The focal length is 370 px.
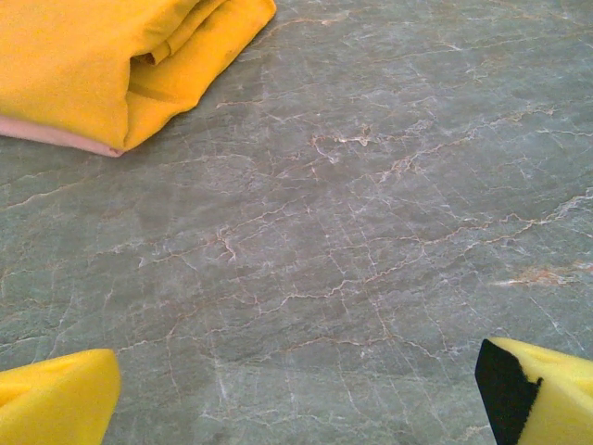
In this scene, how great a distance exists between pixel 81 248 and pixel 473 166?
228 millimetres

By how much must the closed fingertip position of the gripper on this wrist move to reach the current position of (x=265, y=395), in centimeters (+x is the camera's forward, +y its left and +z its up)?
(5.4, 1.2, -3.5)

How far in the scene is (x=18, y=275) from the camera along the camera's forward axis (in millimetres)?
190

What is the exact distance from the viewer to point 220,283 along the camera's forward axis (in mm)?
179

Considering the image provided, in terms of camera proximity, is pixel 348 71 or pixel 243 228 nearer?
pixel 243 228

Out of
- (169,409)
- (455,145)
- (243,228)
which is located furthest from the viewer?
(455,145)

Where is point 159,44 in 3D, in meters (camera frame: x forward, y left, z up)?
(0.227, 0.083, 0.112)

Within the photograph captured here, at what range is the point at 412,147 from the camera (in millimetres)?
226

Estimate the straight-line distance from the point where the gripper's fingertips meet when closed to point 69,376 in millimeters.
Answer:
51

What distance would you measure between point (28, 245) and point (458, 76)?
304 millimetres

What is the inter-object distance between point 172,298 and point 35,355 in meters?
0.064

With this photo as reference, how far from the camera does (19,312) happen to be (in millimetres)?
177

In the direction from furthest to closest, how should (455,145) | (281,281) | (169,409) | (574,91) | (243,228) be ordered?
1. (574,91)
2. (455,145)
3. (243,228)
4. (281,281)
5. (169,409)

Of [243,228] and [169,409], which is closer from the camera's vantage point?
[169,409]

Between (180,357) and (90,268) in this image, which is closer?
(180,357)

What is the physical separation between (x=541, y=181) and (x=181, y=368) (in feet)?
0.698

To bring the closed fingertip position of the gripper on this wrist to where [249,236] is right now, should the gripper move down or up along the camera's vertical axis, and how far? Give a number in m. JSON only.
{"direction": "up", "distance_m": 0.028}

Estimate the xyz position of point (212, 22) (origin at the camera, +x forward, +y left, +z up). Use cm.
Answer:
(27.2, 6.0, 15.1)

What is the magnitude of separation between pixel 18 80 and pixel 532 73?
1.139 feet

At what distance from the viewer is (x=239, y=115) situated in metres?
0.258

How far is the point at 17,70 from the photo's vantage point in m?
0.224

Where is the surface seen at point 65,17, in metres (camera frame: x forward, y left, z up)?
(0.244, 0.153, 0.139)

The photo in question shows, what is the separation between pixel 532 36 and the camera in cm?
29.4

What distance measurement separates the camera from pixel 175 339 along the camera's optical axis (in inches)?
6.44

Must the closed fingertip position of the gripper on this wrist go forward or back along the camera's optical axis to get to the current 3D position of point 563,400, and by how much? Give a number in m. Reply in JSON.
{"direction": "back", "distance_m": 0.029}

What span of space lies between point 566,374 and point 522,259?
12.1 centimetres

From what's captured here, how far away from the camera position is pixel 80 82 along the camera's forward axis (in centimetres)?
20.9
